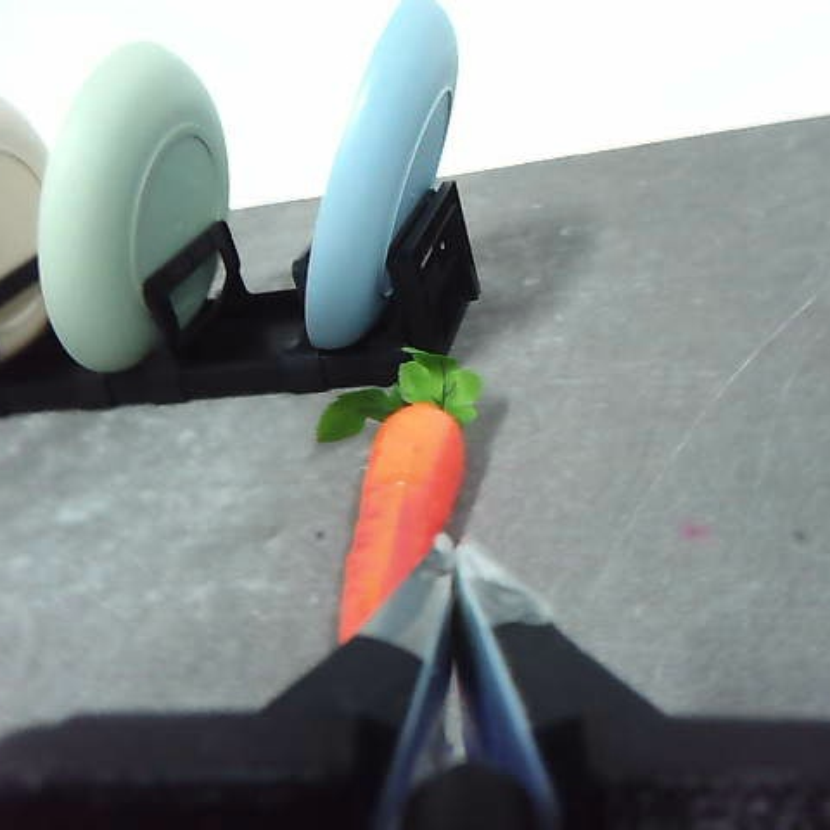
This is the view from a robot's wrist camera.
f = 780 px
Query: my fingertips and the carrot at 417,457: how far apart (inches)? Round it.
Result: The fingertips are 7 in from the carrot at 417,457.
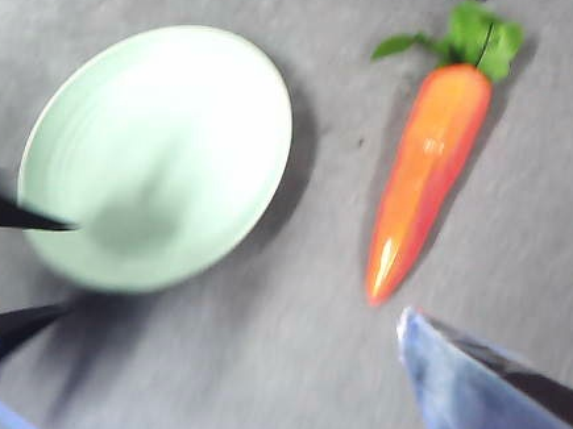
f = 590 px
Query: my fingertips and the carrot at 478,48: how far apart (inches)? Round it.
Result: The fingertips are 12 in from the carrot at 478,48.
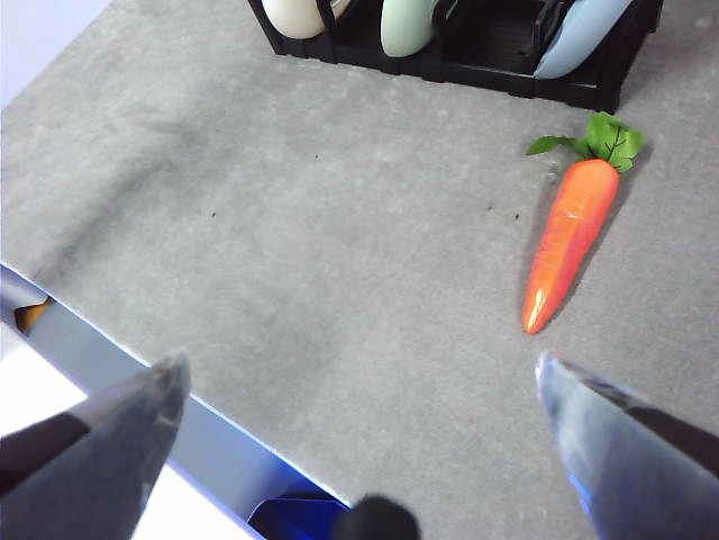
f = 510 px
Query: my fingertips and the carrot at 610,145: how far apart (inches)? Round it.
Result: The fingertips are 13 in from the carrot at 610,145.
